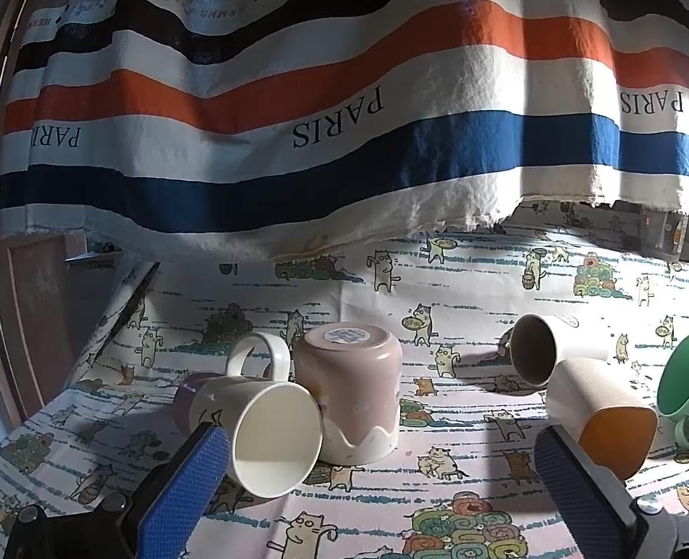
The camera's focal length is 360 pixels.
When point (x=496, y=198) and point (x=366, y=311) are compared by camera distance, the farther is point (x=366, y=311).
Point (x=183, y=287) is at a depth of 45.7cm.
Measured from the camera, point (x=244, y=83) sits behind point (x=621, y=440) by 22.7cm.
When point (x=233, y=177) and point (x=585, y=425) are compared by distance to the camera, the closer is point (x=585, y=425).
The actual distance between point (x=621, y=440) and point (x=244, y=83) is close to 53.2cm.
